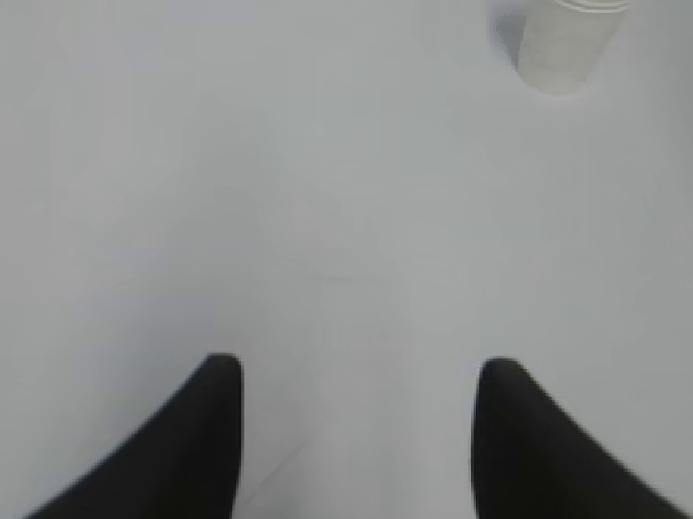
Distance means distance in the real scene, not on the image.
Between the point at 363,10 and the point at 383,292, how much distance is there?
0.849 feet

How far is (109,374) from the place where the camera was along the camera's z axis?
1.221 ft

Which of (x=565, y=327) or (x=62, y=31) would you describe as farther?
(x=62, y=31)

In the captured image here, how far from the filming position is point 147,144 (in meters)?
0.46

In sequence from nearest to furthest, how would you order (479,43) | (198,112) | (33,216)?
(33,216), (198,112), (479,43)

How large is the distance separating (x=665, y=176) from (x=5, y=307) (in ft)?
1.34

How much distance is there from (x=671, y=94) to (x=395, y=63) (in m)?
0.20

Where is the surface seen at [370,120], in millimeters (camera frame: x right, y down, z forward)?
(17, -95, 487)

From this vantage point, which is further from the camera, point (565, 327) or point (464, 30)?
point (464, 30)

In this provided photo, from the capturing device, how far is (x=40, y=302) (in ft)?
1.29

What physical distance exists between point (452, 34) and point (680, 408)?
313 millimetres

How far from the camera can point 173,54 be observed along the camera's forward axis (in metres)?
0.51

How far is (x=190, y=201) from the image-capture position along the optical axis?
0.44m

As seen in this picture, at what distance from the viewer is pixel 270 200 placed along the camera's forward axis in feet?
1.45

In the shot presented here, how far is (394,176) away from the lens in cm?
45.9

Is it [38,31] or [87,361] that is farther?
[38,31]

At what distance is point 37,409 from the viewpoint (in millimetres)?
360

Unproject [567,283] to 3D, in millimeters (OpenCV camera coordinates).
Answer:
(128, 14, 421)

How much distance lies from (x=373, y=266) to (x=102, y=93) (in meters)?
0.22

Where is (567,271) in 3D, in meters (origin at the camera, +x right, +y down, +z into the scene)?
(0.130, 0.007, 0.425)

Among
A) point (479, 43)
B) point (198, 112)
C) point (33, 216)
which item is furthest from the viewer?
point (479, 43)

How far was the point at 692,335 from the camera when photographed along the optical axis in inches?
16.02

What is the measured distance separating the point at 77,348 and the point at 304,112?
0.21 meters
